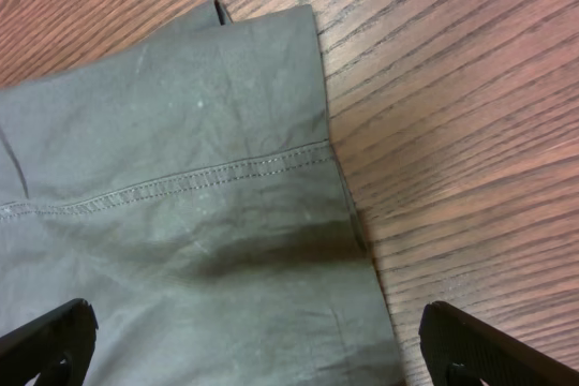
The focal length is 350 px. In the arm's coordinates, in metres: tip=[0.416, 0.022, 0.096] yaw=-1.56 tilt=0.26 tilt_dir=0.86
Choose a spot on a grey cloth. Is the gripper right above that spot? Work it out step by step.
Grey cloth: pixel (130, 188)
Where the gripper would land: (294, 207)
Offset right in the picture ≈ -0.101 m
Offset up in the picture ≈ 0.005 m
Picture right, in the arm's axes = (cos(yaw), sin(yaw)) = (cos(-1.56), sin(-1.56)) = (0.011, -1.000)
Picture up, in the arm's axes = (-sin(yaw), cos(yaw)) = (1.000, 0.011)
Move = offset right * picture right + offset up * picture up = -0.101 * (0.011, -1.000) + 0.005 * (1.000, 0.011) = (0.004, 0.101) m
New position = tip + move = (0.416, 0.022) + (0.004, 0.101) = (0.420, 0.123) m
Distance to move = sqrt(0.004^2 + 0.101^2) = 0.101 m
Lined up (within 0.02 m)? 0.101 >= 0.02, so no
